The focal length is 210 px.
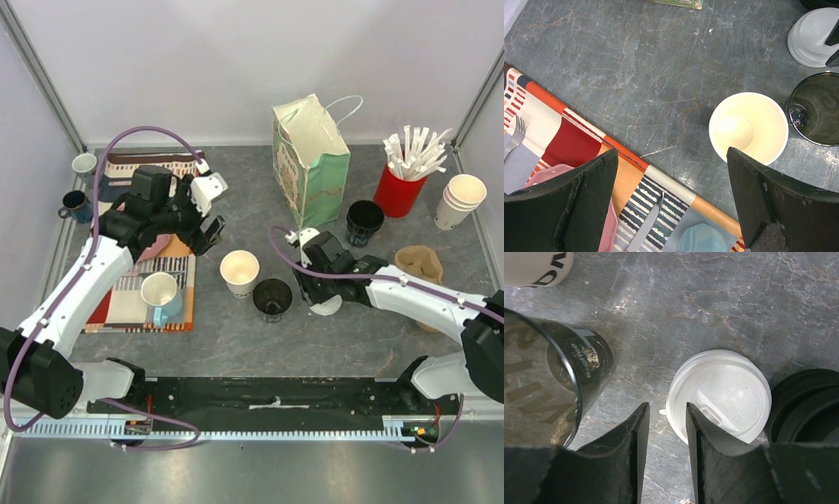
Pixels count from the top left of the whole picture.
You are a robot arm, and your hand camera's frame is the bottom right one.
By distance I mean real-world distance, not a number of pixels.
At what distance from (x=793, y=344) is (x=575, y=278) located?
0.199 metres

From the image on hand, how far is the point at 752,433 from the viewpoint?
0.178m

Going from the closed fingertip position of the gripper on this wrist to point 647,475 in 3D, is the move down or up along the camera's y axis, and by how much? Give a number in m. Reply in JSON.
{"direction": "down", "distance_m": 0.088}

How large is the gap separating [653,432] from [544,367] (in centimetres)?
12.4

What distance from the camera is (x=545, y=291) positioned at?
0.595 ft

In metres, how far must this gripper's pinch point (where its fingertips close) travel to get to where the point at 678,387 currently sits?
0.027

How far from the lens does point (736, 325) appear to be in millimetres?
177

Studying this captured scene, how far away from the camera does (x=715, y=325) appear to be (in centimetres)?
17.8

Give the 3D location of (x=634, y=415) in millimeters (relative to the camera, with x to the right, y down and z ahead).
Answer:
(-20, 21, 116)

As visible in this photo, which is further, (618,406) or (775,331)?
(618,406)

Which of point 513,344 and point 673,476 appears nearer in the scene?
point 513,344

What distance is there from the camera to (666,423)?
0.209 m

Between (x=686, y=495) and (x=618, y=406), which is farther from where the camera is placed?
(x=686, y=495)

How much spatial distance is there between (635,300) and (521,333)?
0.091m

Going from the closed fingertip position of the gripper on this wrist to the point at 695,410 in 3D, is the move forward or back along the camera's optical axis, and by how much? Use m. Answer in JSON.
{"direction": "back", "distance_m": 0.024}

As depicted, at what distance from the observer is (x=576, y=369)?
10.3cm

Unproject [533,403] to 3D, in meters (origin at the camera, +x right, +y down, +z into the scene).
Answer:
(-0.110, 0.020, 0.163)

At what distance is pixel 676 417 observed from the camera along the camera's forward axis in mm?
178

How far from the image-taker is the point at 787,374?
0.608 ft

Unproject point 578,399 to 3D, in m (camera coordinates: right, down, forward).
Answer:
(-0.047, 0.011, 0.104)

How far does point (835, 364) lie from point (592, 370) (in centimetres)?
20.2

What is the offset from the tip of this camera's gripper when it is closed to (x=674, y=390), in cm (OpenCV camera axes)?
(0.6, -1.0, 2.2)

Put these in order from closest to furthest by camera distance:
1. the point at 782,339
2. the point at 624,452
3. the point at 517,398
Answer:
the point at 624,452 < the point at 517,398 < the point at 782,339

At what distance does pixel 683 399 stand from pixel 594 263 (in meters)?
0.137

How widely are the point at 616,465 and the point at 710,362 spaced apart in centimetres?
12.0

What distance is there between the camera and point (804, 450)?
3.4cm

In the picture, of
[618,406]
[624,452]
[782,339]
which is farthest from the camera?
[618,406]
